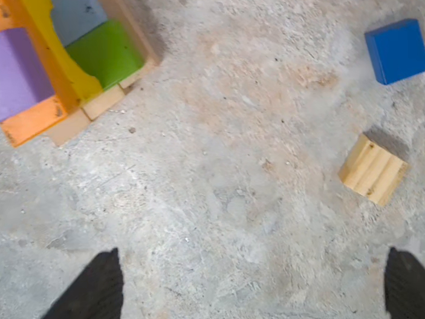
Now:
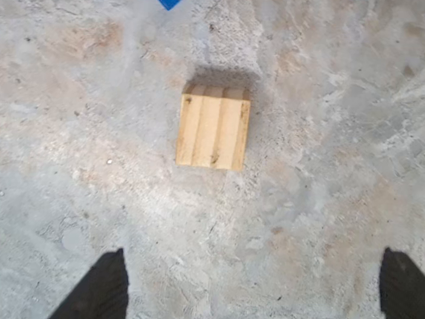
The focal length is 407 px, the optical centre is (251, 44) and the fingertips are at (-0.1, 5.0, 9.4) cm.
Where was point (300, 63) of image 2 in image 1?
out of view
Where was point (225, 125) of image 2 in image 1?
[386, 172]
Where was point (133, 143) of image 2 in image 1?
[309, 157]
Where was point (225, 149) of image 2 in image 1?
[379, 189]
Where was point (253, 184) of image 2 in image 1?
[373, 220]
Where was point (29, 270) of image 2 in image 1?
[194, 216]
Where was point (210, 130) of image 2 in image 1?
[375, 171]
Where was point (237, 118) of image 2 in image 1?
[396, 172]
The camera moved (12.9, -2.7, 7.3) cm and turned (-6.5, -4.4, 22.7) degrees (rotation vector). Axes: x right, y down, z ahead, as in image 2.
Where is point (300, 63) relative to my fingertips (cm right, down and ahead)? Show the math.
Match in image 1: out of view, so can't triangulate
Estimated depth ≈ 18.3 cm
Right of the camera = (x − centre x) × depth ÷ focal length = (300 − 251) × 18.3 ÷ 407 = 2.2 cm
Down from the camera = (y − centre y) × depth ÷ focal length = (63 − 44) × 18.3 ÷ 407 = 0.9 cm
From the fingertips = (right, down, depth) − fingertips = (2.2, 0.9, 18.3) − (-0.1, 5.0, 9.4) = (2.3, -4.1, 8.9) cm
Between the fingers? no
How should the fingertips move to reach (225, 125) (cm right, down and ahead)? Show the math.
Match in image 1: (386, 172)
Lens distortion: small
With the camera's turn undone = (386, 172) rotated by (6.5, 4.4, -22.7) degrees = (449, 59)
Shift in x = 449 − 225 = 224 px
Pixels from centre = 449 − 251 = 198 px
Depth = (focal length × move right − pixels from centre × move ahead) ÷ shift = (407 × 12.9 − 198 × 7.3) ÷ 224 = (5250.3 − 1445.4) ÷ 224 = 3804.9 ÷ 224 = 17.0 cm
Right of the camera ≈ -1.1 cm
Down from the camera ≈ 3.1 cm
From the fingertips = (right, down, depth) − fingertips = (-1.1, 3.1, 17.0) − (-0.1, 5.0, 9.4) = (-1.0, -1.9, 7.6) cm
Between the fingers? no
